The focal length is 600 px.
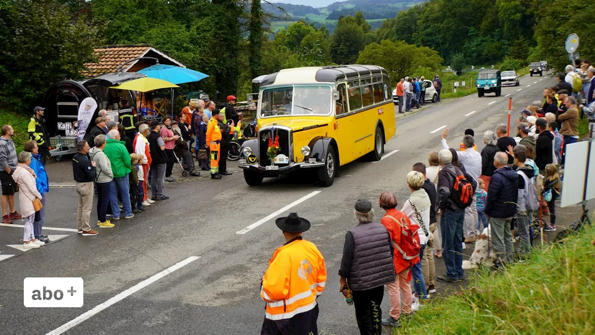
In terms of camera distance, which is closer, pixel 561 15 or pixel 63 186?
pixel 63 186

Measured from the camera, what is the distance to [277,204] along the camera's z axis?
1335 centimetres

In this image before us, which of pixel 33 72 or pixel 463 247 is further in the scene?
pixel 33 72

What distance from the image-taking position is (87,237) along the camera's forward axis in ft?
37.0

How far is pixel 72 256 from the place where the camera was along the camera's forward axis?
10.2 metres

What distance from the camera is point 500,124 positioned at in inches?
453

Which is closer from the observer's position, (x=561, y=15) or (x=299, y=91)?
(x=299, y=91)

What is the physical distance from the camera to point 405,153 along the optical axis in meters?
19.7

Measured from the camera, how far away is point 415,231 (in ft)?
22.8

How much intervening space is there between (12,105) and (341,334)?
18484 mm

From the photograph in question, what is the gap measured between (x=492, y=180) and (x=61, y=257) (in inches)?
278

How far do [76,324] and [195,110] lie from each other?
12121 millimetres

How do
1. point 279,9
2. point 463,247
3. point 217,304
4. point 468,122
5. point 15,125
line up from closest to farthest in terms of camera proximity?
point 217,304
point 463,247
point 15,125
point 468,122
point 279,9

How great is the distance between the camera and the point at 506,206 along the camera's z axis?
8.30 m

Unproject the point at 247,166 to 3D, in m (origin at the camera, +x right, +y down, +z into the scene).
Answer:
(-1.23, -0.03, 14.70)

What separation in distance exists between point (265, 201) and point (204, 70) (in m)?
20.8

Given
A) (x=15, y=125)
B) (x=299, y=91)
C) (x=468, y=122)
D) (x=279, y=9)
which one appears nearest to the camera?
(x=299, y=91)

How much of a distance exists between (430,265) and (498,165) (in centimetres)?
180

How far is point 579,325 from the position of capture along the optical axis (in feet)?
15.4

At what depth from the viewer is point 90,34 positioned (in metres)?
22.5

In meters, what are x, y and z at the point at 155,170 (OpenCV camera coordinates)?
(-3.37, 0.07, 14.14)

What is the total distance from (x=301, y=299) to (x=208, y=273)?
3.77m

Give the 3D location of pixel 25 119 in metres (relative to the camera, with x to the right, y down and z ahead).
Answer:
(-9.74, -1.70, 21.38)
